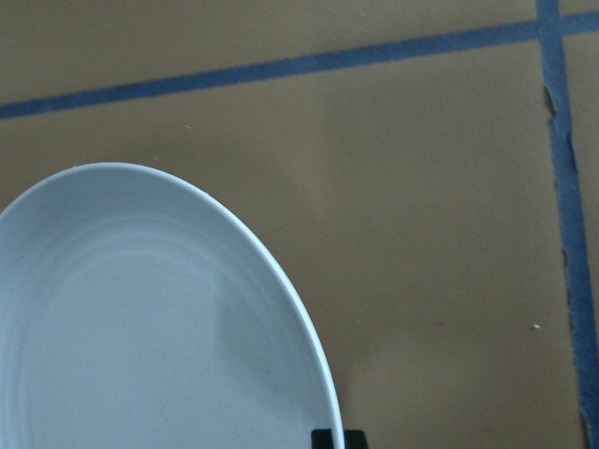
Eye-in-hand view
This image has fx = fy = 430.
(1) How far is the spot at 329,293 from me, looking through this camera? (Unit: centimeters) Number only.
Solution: 22.4
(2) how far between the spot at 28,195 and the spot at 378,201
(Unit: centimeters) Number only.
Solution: 17.3
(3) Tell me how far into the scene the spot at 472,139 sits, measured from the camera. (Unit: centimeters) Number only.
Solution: 21.7
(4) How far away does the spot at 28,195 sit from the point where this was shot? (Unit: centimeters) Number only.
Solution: 20.9
